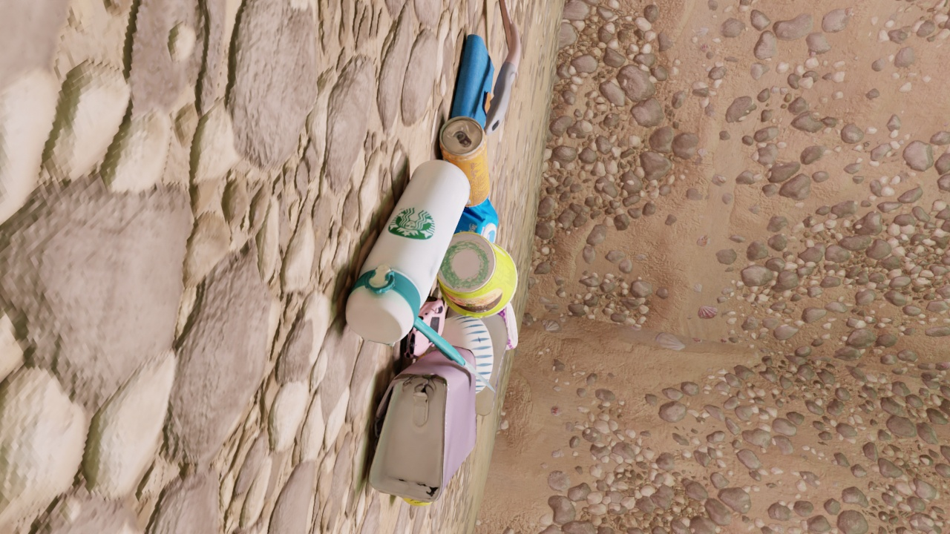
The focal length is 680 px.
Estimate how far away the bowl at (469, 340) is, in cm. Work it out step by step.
Opposite edges: (449, 317), (495, 391)
Actual size across the line of sight: about 12.4 cm
Apparent size = sqrt((495 - 449)^2 + (391 - 317)^2) = 87 px
Depth = focal length * actual size / apparent size = 680 * 12.4 / 87 = 96.9 cm
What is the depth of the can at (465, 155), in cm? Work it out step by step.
Opposite edges: (460, 116), (468, 206)
Actual size across the line of sight: about 12.0 cm
Apparent size = sqrt((468 - 460)^2 + (206 - 116)^2) = 90 px
Depth = focal length * actual size / apparent size = 680 * 12.0 / 90 = 90.7 cm
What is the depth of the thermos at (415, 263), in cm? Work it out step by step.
Opposite edges: (454, 166), (365, 340)
Actual size across the line of sight: about 18.7 cm
Apparent size = sqrt((454 - 365)^2 + (340 - 166)^2) = 195 px
Depth = focal length * actual size / apparent size = 680 * 18.7 / 195 = 65.2 cm
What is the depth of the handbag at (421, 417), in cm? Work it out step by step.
Opposite edges: (436, 349), (414, 500)
Actual size across the line of sight: about 18.6 cm
Apparent size = sqrt((436 - 414)^2 + (500 - 349)^2) = 153 px
Depth = focal length * actual size / apparent size = 680 * 18.6 / 153 = 82.7 cm
